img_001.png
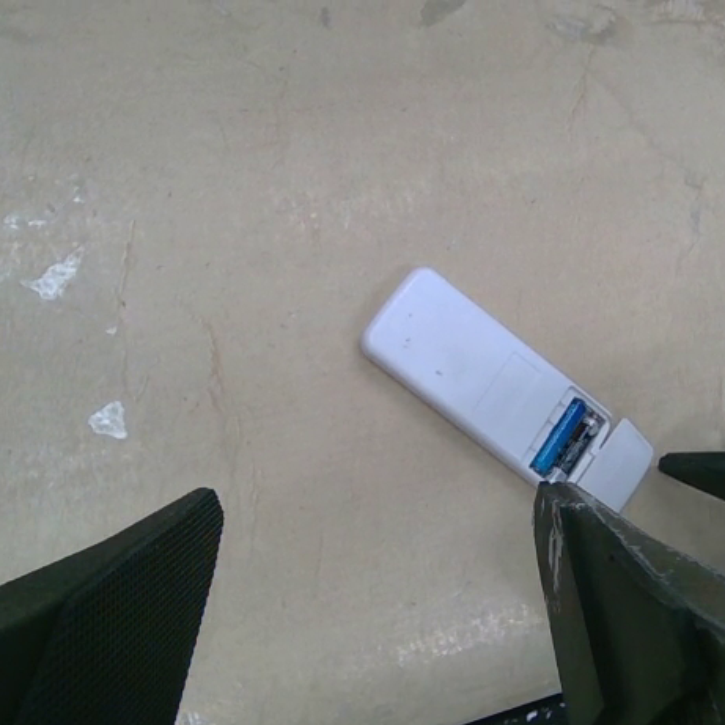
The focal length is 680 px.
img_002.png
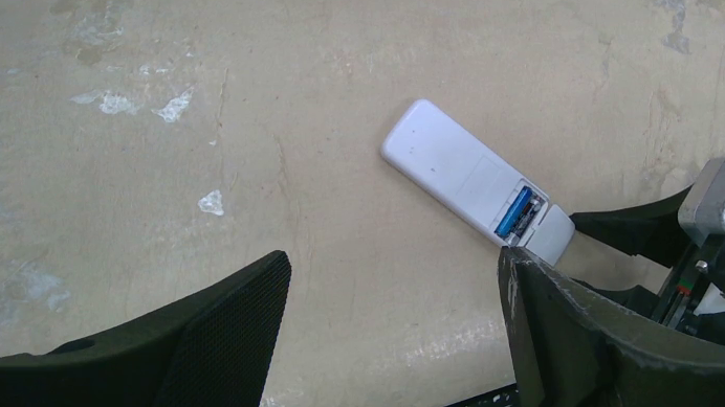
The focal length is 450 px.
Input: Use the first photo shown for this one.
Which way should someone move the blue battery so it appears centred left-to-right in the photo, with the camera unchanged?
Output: Left.
